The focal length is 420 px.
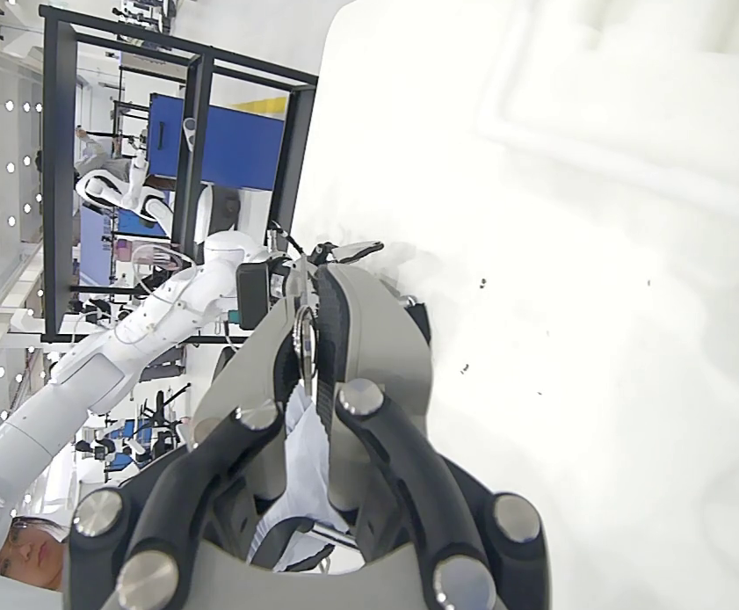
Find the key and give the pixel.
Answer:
(305, 338)

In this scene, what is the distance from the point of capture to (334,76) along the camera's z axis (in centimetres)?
63.6

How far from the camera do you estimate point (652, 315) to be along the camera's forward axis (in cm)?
27.9

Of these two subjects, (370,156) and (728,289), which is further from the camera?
(370,156)

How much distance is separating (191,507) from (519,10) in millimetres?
385

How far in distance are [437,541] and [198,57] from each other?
4.521 ft

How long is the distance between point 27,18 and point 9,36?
338 millimetres

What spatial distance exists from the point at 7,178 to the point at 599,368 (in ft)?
23.879

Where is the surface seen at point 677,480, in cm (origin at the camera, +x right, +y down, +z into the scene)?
(18.4, 10.5, 26.2)

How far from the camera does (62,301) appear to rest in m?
1.034

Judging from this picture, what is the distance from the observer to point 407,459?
76mm

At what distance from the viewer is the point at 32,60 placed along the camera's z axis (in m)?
5.068

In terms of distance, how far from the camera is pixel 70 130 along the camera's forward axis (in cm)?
96.0

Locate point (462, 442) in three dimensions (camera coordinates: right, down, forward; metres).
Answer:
(0.086, 0.131, 0.412)

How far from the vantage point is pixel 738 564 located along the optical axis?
0.761 feet

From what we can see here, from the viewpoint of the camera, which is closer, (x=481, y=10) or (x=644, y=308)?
(x=644, y=308)

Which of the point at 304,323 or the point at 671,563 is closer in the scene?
the point at 304,323

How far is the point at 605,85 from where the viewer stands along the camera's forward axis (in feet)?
0.885
